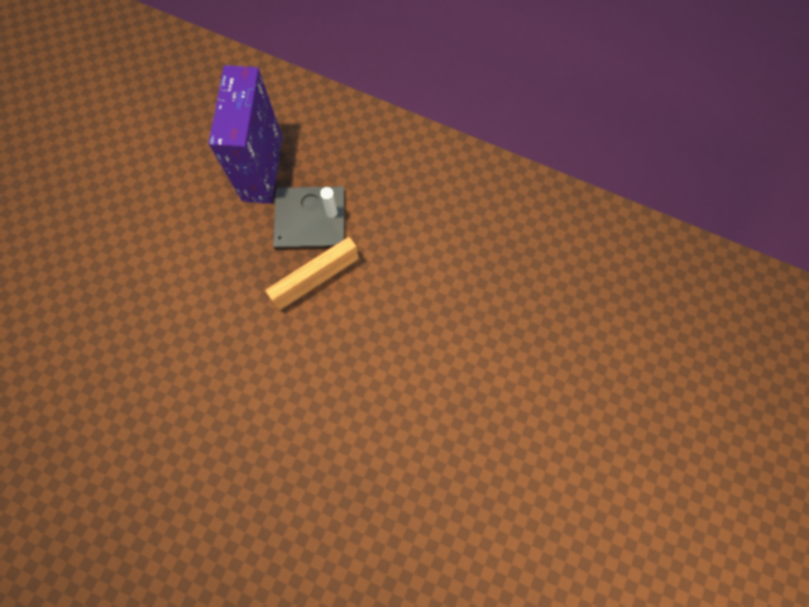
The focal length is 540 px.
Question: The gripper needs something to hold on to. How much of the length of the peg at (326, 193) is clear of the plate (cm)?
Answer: 5 cm

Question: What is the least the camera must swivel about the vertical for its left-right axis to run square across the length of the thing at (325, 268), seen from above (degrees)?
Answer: 52°

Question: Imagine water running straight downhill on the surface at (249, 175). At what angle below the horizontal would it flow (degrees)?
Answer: 90°

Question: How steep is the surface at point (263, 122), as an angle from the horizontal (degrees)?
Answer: 90°

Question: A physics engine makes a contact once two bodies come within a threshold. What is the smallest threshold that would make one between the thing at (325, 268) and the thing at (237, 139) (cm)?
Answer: 11 cm

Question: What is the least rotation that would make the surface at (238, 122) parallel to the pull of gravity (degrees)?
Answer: 90°

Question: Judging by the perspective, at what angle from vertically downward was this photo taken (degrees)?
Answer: 17°

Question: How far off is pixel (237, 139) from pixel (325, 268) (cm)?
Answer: 17 cm

